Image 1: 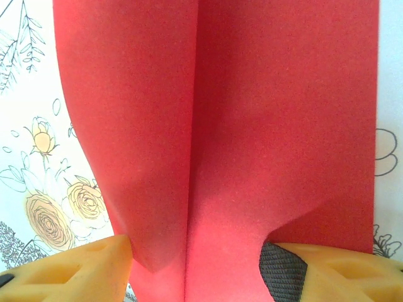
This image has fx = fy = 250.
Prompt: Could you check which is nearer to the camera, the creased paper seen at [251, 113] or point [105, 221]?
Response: The creased paper seen at [251, 113]

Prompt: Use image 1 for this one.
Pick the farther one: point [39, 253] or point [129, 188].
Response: Point [39, 253]

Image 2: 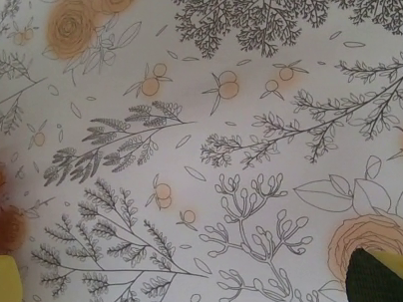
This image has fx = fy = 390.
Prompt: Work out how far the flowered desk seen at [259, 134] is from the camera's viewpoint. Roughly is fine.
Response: About 20 cm

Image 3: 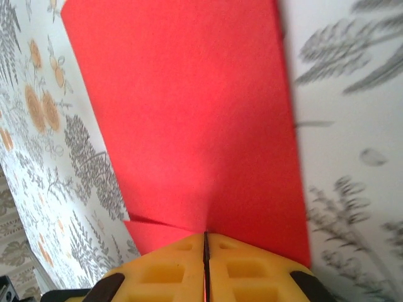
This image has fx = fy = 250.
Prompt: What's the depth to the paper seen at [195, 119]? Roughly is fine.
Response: About 8 cm

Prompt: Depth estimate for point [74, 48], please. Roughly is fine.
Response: About 12 cm

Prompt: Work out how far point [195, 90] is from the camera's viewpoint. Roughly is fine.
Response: About 8 cm

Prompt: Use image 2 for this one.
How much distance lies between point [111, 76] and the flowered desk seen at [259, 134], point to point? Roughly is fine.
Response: About 10 cm

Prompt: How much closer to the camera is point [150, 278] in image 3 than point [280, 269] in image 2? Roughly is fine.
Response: 12 cm

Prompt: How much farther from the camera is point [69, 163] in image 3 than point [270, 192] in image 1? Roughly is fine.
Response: 11 cm

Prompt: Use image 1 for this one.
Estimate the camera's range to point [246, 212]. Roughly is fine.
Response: About 8 cm

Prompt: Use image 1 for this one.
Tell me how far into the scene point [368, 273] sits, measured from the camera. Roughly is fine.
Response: About 6 cm

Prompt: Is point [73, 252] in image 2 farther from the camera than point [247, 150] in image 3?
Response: Yes

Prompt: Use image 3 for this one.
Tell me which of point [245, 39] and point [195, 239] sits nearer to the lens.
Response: Point [245, 39]

